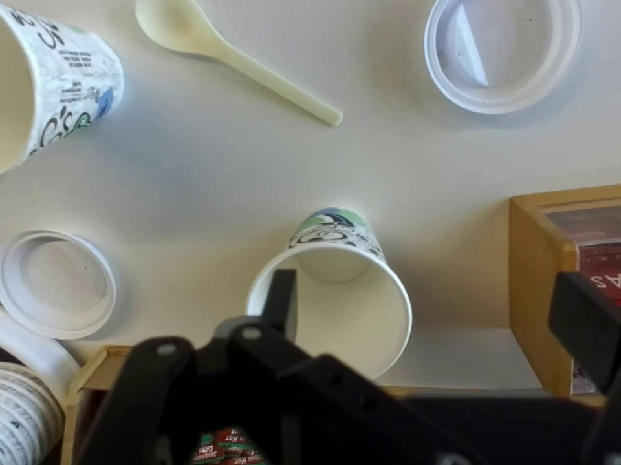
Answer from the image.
Which is nearer in depth, the tea box @ column 539, row 291 or the lid @ column 55, row 285? Format: JSON
Answer: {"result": "tea box"}
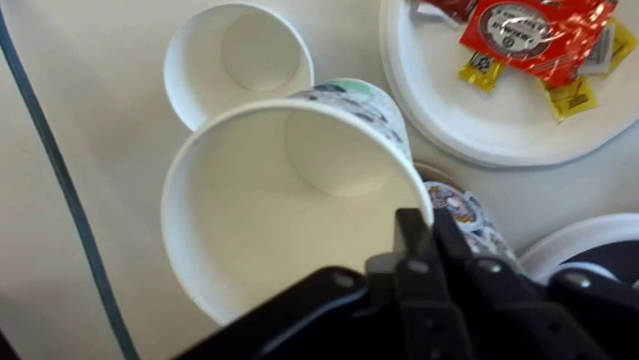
Which is nearer in depth, the green-printed white paper cup @ column 263, row 212 or the upright white paper cup @ column 229, row 60? Format: JSON
Answer: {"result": "green-printed white paper cup"}
